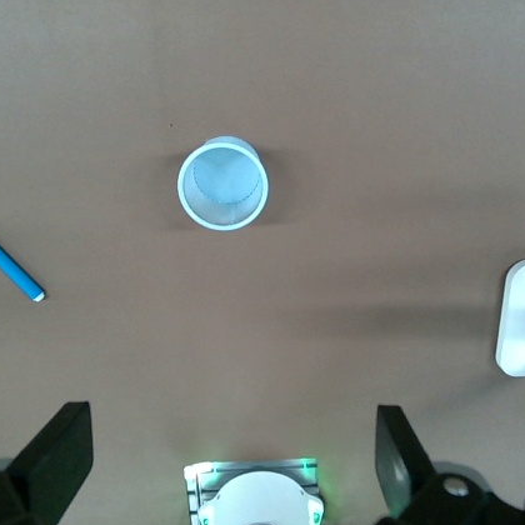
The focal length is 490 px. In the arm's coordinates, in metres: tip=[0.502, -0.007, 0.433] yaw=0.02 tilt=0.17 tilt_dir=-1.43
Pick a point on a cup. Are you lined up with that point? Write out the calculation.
Cup: pixel (184, 195)
Spot straight below the gripper: (250, 191)
Gap right in the image ≈ -0.066 m
Gap up in the image ≈ 0.009 m
Image right, in the arm's axes = (cos(yaw), sin(yaw)) = (cos(0.02), sin(0.02)) = (1.000, 0.020)
Image up, in the arm's axes = (-sin(yaw), cos(yaw)) = (-0.020, 1.000)
Move = gap right × image right + gap up × image up = -0.066 × (1.000, 0.020) + 0.009 × (-0.020, 1.000) = (-0.066, 0.008) m
New position = tip + move = (0.502, -0.007) + (-0.066, 0.008) = (0.436, 0.001) m
Length of the move = √((-0.066)² + 0.008²) = 0.066 m
Lined up (within 0.02 m)? 0.066 ≥ 0.02, so no
